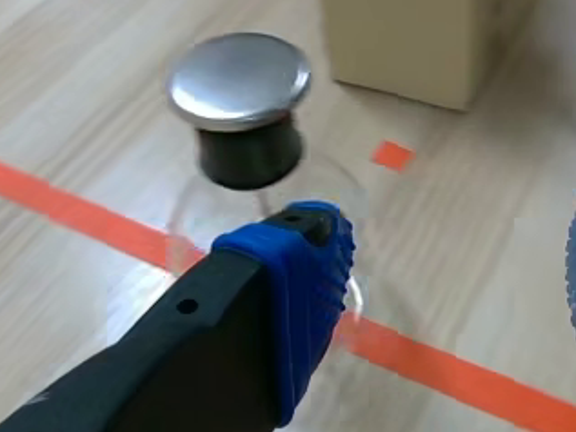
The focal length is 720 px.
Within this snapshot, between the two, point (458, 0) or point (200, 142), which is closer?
point (200, 142)

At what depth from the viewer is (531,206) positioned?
0.384 m

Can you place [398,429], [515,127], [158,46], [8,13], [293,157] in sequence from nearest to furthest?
[293,157] < [398,429] < [515,127] < [158,46] < [8,13]

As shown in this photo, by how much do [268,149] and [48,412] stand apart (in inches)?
7.11

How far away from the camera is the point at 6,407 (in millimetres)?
357

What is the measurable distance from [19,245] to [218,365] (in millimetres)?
343

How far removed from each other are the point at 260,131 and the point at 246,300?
0.482 ft

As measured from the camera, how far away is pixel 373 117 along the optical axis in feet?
1.459

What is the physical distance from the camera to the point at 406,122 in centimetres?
43.8

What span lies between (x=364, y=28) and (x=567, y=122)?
0.449 feet

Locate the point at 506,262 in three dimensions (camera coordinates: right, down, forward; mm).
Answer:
(114, 24, 365)

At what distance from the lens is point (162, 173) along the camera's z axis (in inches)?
17.29

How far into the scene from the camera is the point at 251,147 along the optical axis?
0.835 feet

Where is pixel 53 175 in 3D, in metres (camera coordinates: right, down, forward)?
(-0.137, -0.025, 0.450)

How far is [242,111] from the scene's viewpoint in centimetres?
23.9

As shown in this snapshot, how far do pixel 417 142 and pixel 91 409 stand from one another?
36.2cm

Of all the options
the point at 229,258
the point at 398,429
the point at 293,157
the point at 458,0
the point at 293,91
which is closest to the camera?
the point at 229,258

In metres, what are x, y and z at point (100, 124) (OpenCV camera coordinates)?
(-0.116, -0.058, 0.473)

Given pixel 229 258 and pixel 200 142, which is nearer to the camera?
pixel 229 258

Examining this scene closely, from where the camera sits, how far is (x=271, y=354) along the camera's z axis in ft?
0.400

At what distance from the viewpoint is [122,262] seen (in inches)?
15.82

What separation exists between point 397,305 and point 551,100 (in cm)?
17.7

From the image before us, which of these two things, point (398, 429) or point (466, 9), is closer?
point (398, 429)
